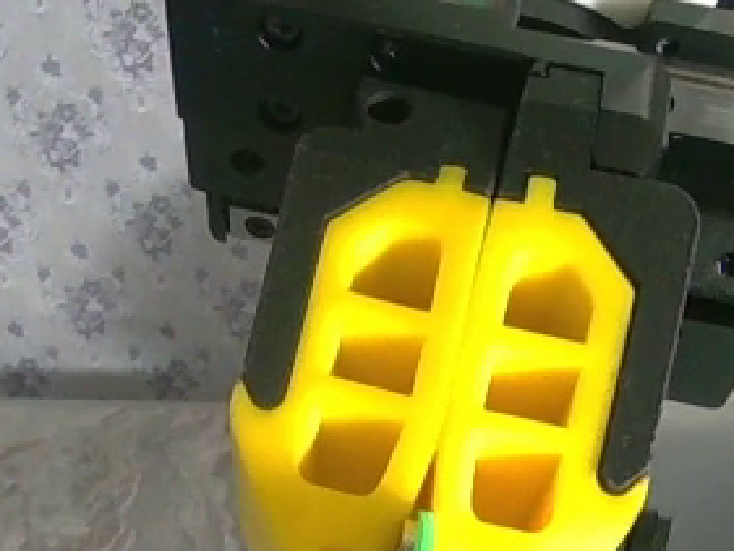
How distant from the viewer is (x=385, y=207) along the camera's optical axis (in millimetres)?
130

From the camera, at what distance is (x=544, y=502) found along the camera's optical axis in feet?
0.396

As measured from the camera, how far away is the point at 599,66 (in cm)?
13.8

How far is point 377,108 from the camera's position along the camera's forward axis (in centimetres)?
14.0

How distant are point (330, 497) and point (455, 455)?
15 millimetres

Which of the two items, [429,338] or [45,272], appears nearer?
[429,338]

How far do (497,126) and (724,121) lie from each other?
0.127 feet

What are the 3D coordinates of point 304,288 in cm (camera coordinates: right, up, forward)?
(-0.8, -0.2, 12.6)

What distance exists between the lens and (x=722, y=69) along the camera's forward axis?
0.496 feet

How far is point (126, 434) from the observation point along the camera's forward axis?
0.662 m

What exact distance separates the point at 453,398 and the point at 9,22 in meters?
0.628

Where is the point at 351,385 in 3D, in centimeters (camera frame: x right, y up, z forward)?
(-0.2, -1.3, 12.2)

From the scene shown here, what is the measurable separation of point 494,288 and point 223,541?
0.474 meters

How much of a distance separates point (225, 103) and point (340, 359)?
0.051 m

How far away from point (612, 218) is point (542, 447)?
3.0 centimetres

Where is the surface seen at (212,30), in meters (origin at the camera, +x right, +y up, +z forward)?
(-0.022, 0.034, 0.147)

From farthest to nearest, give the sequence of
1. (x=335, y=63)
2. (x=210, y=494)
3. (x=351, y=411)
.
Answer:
1. (x=210, y=494)
2. (x=335, y=63)
3. (x=351, y=411)

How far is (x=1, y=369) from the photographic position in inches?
30.87

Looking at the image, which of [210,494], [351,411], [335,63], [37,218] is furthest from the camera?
[37,218]

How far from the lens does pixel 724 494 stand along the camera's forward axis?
605 mm

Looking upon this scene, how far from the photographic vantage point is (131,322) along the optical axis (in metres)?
0.763

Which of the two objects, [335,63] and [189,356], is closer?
[335,63]

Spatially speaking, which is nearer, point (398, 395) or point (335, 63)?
point (398, 395)
